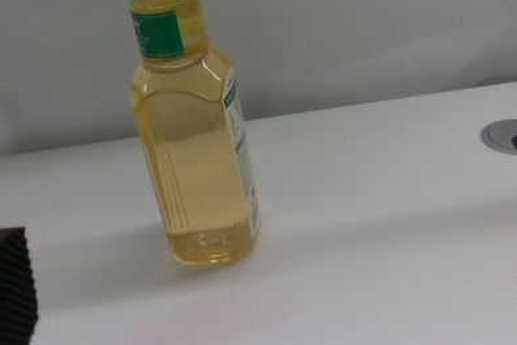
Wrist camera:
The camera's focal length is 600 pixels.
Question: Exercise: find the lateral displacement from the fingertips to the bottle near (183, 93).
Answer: 4.9 cm to the left.

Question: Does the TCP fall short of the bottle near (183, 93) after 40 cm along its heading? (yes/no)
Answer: no

